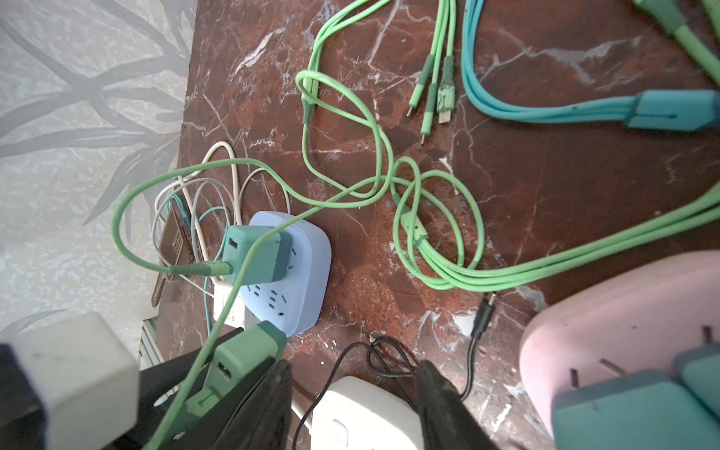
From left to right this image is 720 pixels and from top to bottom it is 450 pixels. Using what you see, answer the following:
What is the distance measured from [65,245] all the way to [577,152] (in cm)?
72.3

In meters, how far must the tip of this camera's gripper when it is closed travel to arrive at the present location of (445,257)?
0.096

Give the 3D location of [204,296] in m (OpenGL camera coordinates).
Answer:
(-0.228, -0.103, -0.397)

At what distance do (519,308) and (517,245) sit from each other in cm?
3.4

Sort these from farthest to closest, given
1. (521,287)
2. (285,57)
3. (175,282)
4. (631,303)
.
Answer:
1. (175,282)
2. (285,57)
3. (521,287)
4. (631,303)

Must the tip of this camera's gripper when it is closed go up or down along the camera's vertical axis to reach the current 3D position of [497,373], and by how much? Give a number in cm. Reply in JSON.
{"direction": "down", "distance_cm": 3.1}

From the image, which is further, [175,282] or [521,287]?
[175,282]

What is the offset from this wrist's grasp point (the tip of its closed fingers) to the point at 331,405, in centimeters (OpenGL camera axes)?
(-1.3, -7.6, -9.7)

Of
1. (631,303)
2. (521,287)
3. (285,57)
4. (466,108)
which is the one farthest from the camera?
(285,57)

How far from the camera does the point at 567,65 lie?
0.443ft

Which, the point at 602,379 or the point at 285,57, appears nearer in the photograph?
the point at 602,379

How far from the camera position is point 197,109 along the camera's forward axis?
43.3 cm

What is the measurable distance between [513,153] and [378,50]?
134 millimetres

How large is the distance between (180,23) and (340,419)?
0.676 metres

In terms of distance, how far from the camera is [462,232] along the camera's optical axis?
16.5 centimetres

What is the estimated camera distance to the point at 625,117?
11.6 centimetres

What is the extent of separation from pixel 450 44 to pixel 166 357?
2.104ft

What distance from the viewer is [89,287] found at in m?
0.505

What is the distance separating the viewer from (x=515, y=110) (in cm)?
14.3

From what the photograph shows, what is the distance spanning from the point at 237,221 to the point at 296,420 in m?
0.222

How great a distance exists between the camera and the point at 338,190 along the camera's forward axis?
0.233m

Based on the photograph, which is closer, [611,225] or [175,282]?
[611,225]

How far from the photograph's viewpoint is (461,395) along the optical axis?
163mm

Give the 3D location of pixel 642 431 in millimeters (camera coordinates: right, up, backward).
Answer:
(97, -64, -84)

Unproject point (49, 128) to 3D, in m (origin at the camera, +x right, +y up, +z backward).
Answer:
(-0.491, 0.151, -0.413)

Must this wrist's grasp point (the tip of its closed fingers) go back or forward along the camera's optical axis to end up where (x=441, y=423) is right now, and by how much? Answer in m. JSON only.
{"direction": "back", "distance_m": 0.026}

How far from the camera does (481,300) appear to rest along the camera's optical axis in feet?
0.510
